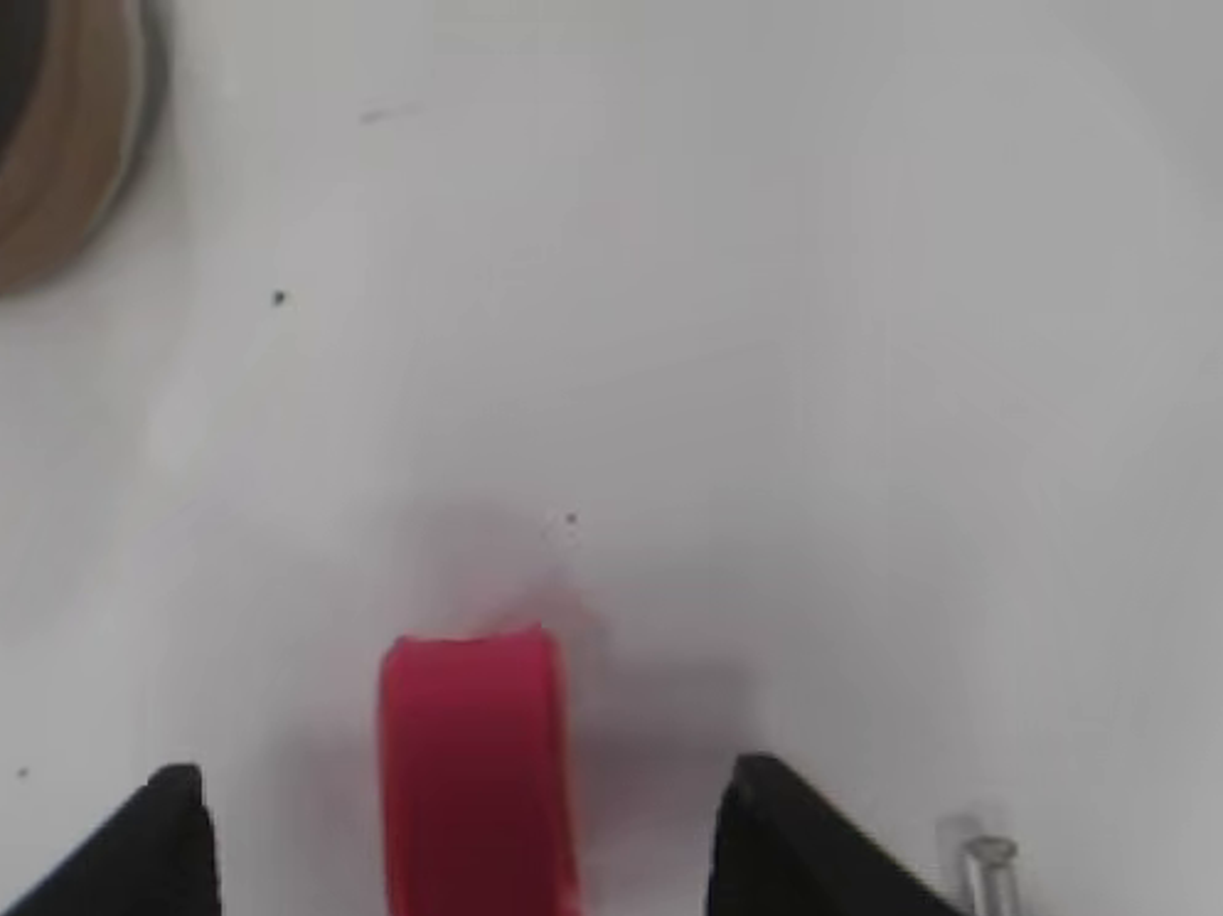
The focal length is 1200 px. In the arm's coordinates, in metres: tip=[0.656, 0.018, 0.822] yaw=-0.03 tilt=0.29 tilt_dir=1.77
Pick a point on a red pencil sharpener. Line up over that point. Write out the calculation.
Red pencil sharpener: at (481, 858)
Where the gripper would land: (455, 795)
Gap right in the picture ≈ 0.002 m
Gap up in the picture ≈ -0.006 m
Picture right, in the arm's axes = (cos(yaw), sin(yaw)) = (cos(-0.03), sin(-0.03)) = (1.000, -0.030)
Picture up, in the arm's axes = (-sin(yaw), cos(yaw)) = (0.030, 1.000)
Move = gap right × picture right + gap up × picture up = 0.002 × (1.000, -0.030) + (-0.006) × (0.030, 1.000) = (0.002, -0.006) m
Target = tip + move = (0.656, 0.018) + (0.002, -0.006) = (0.658, 0.012) m
Distance to move = √(0.002² + (-0.006)²) = 0.006 m
Lined up before moving (within 0.02 m)? 0.006 < 0.02, so yes
